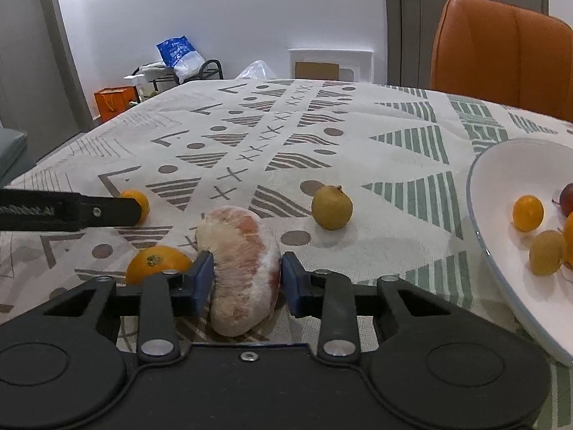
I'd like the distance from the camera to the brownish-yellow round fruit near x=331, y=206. It's about 17.6 cm away.
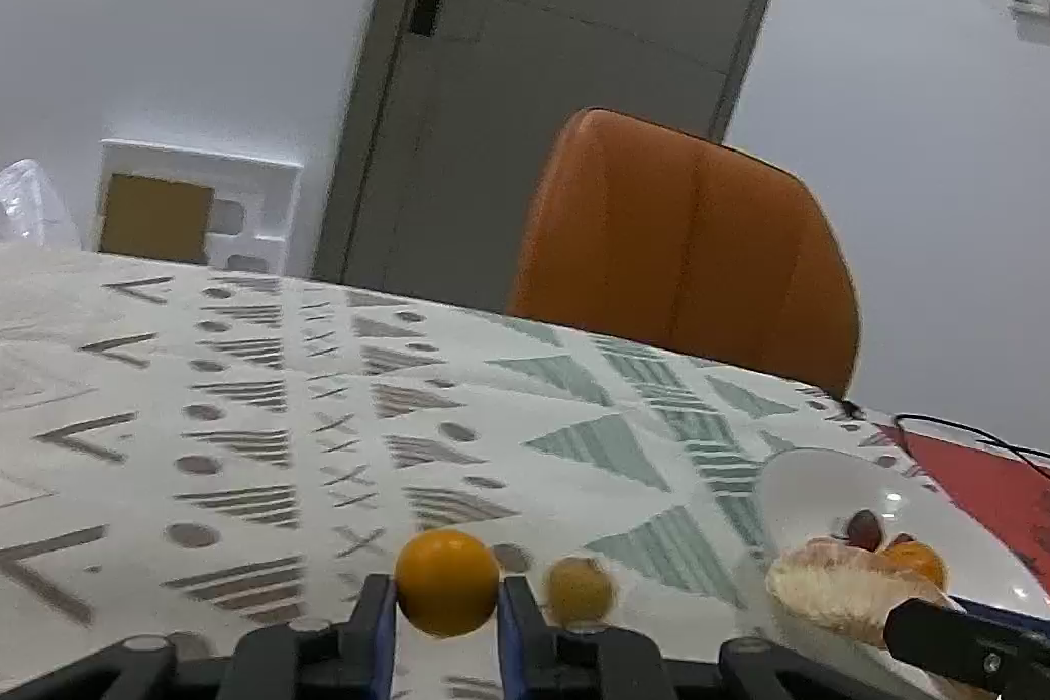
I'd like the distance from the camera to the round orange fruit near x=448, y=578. It's about 13.9 cm away.
